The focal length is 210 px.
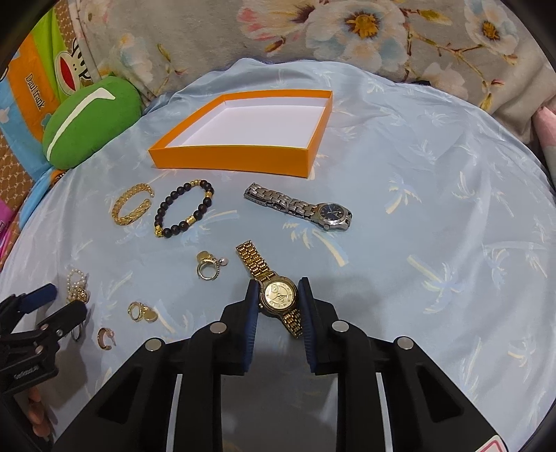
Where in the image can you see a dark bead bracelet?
(184,212)

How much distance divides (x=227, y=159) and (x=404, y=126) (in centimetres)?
24.6

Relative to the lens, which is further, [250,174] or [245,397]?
[250,174]

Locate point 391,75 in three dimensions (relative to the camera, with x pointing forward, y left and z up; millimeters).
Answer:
(339, -253, 356)

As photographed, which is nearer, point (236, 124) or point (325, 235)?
point (325, 235)

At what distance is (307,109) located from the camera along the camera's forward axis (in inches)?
12.03

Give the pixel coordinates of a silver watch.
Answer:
(298, 206)

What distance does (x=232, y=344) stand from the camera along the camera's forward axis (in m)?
0.070

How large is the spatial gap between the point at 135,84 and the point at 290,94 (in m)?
0.515

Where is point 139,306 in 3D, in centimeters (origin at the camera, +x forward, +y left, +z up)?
(12.7, 10.3, -5.3)

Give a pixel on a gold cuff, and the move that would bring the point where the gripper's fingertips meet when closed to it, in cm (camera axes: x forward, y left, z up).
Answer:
[132,203], offset (7.7, 17.2, 7.1)

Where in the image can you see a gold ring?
(208, 266)

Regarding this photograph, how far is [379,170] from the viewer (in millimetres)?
195

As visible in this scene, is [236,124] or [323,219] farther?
[236,124]

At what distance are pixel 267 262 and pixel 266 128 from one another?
212 millimetres

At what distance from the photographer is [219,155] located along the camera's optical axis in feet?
0.668

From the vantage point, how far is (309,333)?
7.7cm

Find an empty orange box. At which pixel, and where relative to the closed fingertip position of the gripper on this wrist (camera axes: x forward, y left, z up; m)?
(229, 161), offset (0.077, 0.052, 0.110)

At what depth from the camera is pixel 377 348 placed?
0.065 meters

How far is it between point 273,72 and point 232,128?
166 mm

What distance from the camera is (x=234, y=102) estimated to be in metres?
0.344

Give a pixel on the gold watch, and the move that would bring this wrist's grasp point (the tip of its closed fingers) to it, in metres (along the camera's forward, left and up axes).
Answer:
(278,296), offset (-0.012, 0.002, 0.002)

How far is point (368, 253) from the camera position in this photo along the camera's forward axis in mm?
140
